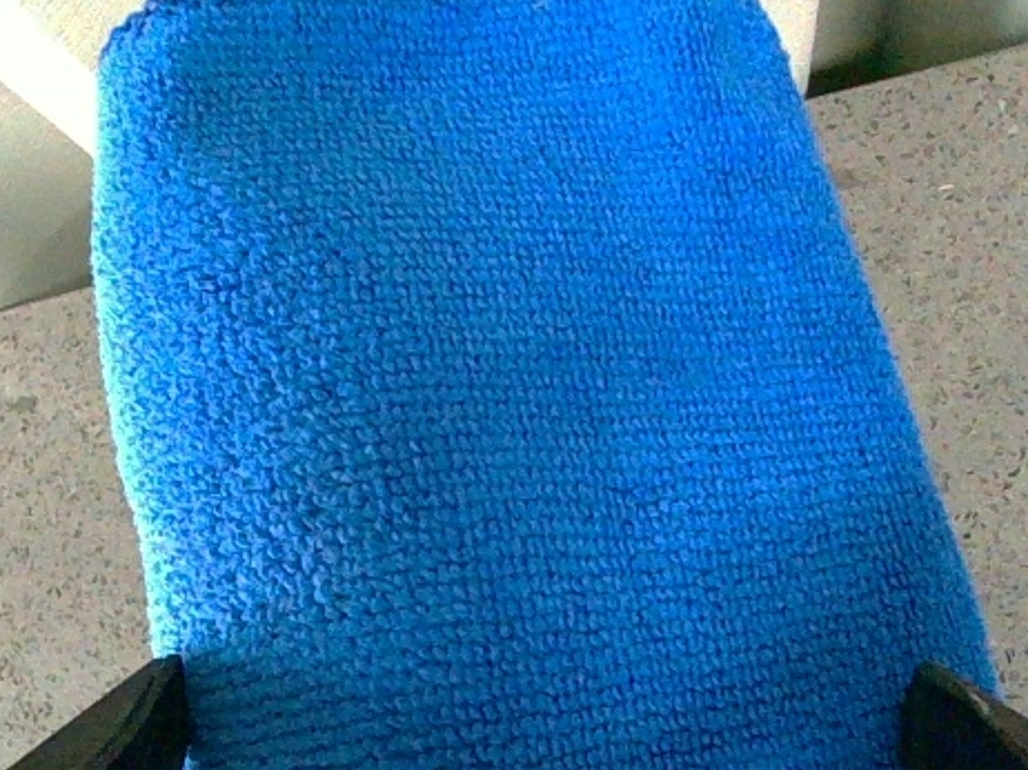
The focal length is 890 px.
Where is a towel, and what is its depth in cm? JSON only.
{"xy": [557, 575], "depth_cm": 9.8}
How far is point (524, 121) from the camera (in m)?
0.118
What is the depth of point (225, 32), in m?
0.115
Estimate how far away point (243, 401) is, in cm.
10.1
